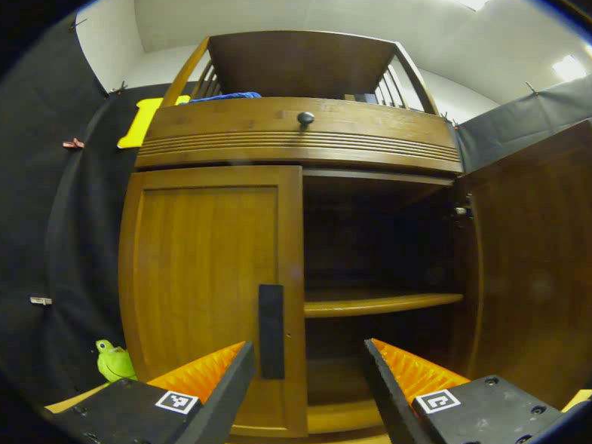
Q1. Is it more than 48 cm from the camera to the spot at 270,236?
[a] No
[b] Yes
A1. [a]

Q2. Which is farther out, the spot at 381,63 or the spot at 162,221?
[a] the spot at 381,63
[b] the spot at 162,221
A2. [a]

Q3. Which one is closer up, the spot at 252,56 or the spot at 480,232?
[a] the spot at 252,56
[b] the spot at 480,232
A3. [b]

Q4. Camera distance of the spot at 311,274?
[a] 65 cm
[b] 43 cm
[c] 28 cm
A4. [a]

